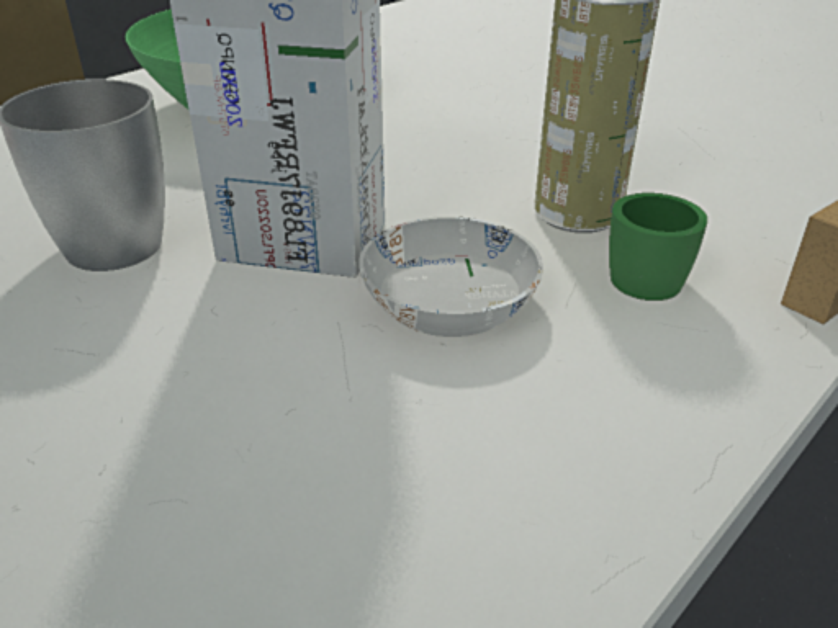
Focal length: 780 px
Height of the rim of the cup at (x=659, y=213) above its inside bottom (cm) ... 3.8
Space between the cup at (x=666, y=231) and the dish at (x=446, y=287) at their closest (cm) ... 3.8
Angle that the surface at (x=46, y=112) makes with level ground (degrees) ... 89
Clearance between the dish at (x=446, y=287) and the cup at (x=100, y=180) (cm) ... 11.6
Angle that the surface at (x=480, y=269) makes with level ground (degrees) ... 0
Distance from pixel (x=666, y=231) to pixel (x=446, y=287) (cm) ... 12.2
